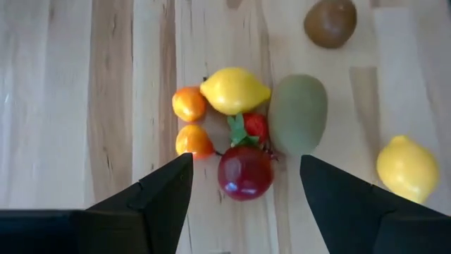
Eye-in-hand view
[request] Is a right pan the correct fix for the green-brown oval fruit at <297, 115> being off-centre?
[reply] yes
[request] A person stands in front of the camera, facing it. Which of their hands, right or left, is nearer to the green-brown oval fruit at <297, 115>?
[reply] left
